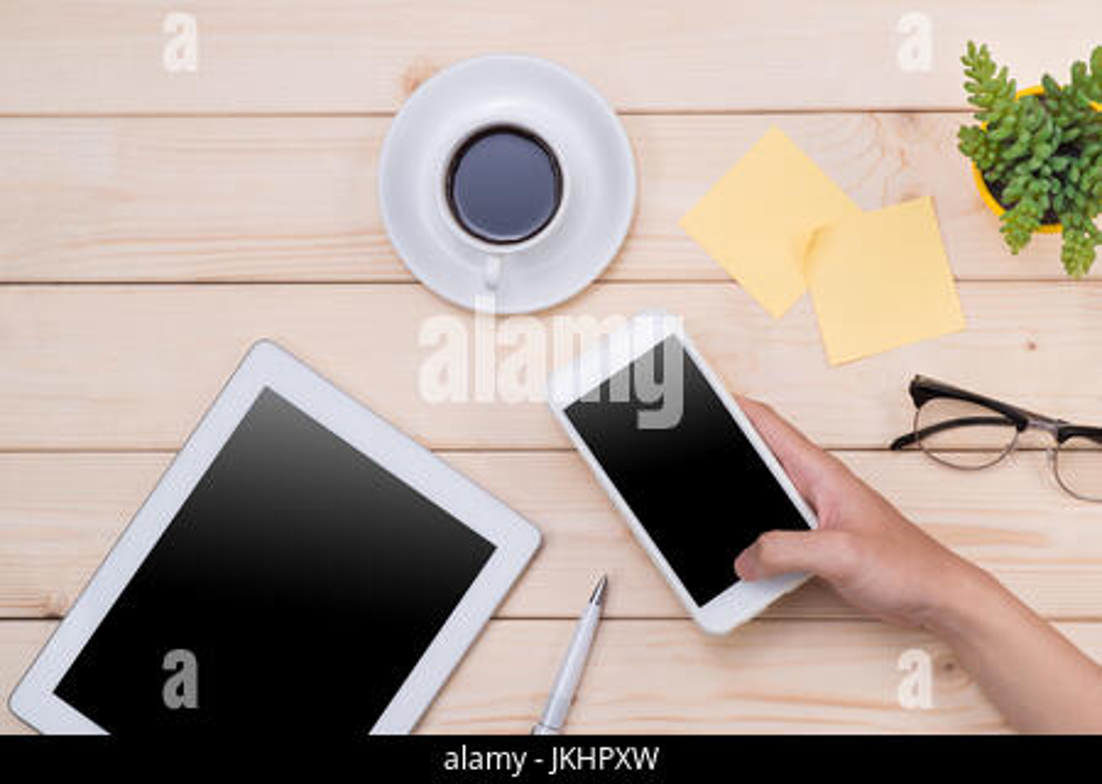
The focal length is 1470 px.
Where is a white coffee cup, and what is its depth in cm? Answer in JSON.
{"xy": [500, 248], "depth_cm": 77.7}
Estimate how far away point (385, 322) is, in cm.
82.0
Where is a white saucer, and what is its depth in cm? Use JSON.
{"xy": [574, 150], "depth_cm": 80.9}
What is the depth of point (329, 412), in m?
0.81
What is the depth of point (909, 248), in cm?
82.1
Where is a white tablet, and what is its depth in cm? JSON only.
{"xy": [280, 579], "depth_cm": 80.2}
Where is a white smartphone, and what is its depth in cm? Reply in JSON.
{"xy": [679, 464], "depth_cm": 79.0}
